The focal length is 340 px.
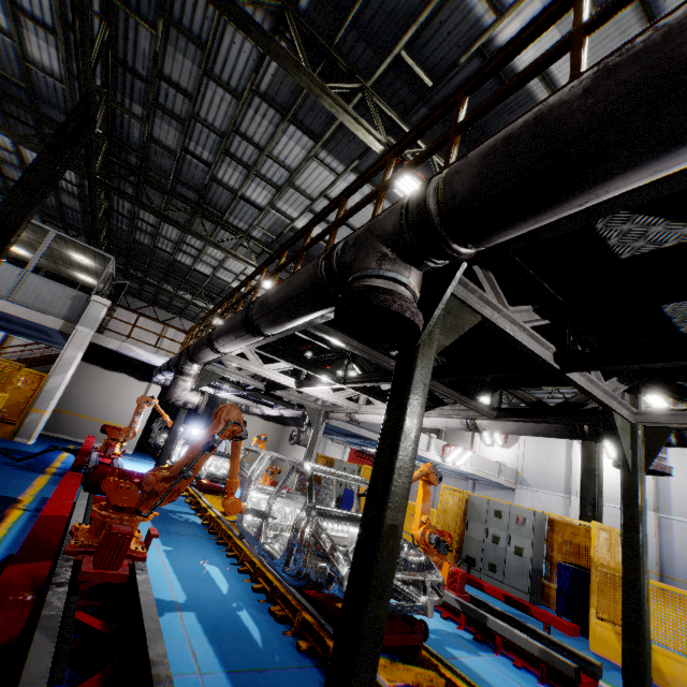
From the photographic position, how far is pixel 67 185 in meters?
13.4

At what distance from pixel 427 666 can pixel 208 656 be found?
7.83ft

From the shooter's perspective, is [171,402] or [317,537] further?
[171,402]

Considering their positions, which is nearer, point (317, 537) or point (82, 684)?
point (82, 684)

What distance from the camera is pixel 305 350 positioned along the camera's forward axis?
22.8 feet

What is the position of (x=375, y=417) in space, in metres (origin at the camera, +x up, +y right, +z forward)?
(-1.92, 0.83, 8.98)

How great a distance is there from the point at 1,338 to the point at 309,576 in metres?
25.2

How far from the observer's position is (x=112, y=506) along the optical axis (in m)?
4.02

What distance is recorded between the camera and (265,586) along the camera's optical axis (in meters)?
4.96

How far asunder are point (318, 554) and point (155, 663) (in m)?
2.18

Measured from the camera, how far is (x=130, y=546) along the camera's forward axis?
3.93m

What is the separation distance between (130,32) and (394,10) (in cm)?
568

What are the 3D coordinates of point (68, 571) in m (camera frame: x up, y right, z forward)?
(-2.14, -2.58, 3.22)

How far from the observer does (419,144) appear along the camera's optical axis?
7.76 meters

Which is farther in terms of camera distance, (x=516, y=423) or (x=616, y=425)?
(x=516, y=423)

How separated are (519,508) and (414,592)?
6.80 metres

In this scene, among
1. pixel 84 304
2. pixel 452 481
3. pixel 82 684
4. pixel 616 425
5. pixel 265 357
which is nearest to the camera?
pixel 82 684

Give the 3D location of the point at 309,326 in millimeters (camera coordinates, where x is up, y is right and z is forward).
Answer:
(204, -414, 4207)

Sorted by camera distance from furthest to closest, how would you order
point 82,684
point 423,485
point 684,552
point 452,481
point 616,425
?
point 452,481 > point 684,552 > point 423,485 > point 616,425 > point 82,684

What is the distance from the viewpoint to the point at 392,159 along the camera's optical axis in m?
4.02

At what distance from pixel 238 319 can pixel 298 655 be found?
390 cm

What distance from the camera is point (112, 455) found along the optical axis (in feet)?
35.3

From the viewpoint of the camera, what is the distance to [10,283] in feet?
38.7
